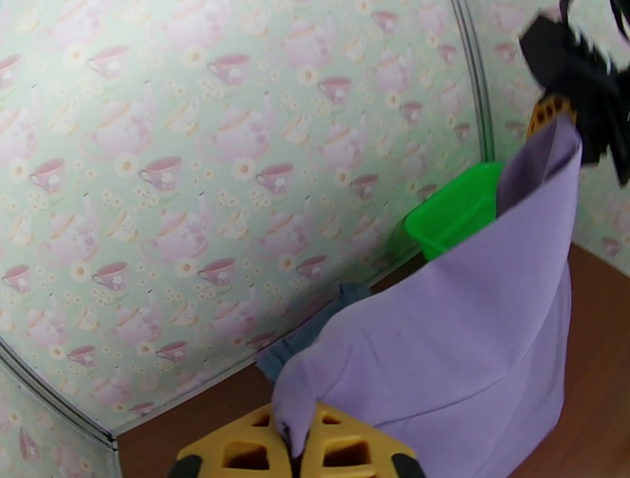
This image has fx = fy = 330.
1. Can you tell how far the basket at (457, 207) is from the camera? Answer in centimetres.
That's 72.2 centimetres.
2. I'm trying to tell which is farther from the camera, the spot at (231, 169) or the spot at (401, 185).
The spot at (401, 185) is the farther one.
3. What depth does the camera see the spot at (235, 235) at? Answer in centimetres.
Roughly 55.2 centimetres from the viewpoint.
4. Estimate how far from the lens the spot at (237, 268) is. Answer in centimetres.
The depth is 57.9 centimetres.
5. What's the as-the-crow-flies distance from the basket at (457, 207) to the spot at (30, 316)? Answer in centimetres.
Just about 93.1 centimetres.
6. is the spot at (30, 316) behind the spot at (555, 119) depth-wise
Return a boolean.
true
7. depth from camera for the spot at (250, 234)
Answer in centimetres.
56.4 centimetres from the camera.
